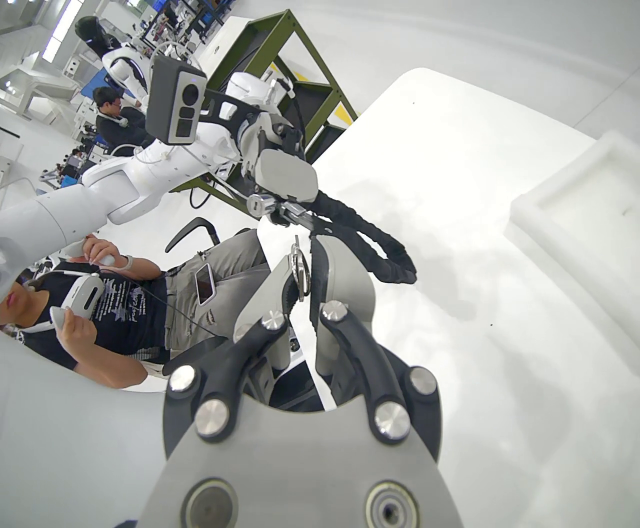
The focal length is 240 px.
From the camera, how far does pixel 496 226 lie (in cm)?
35.6

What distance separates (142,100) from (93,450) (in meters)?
2.187

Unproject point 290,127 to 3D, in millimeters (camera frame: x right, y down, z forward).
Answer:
(-17, -119, 219)

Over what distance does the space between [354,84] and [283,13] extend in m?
1.109

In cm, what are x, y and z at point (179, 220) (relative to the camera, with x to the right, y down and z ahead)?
(-141.4, -38.3, 259.7)

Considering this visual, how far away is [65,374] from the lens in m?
0.287

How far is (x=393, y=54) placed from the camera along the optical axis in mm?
1488

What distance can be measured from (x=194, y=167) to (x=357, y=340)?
0.400m

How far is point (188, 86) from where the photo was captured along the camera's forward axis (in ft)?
0.649

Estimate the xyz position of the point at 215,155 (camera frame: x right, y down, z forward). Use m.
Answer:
(-0.144, -0.155, 0.365)

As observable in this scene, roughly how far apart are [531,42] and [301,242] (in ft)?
4.996

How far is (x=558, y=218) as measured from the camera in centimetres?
29.5

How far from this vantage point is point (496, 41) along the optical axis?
1082mm

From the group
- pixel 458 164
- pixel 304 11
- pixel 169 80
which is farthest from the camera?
pixel 304 11

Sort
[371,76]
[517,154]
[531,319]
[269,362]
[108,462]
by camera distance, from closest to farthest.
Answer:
[269,362], [108,462], [531,319], [517,154], [371,76]

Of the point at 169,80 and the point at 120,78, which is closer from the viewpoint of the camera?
the point at 169,80

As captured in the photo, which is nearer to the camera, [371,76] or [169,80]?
[169,80]

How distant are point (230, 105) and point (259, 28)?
968 mm

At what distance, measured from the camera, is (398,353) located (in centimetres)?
38.7

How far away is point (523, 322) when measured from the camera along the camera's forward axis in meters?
0.301

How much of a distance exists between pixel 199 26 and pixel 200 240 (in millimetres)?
4262

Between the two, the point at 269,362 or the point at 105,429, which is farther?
the point at 105,429

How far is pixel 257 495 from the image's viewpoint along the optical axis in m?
0.047
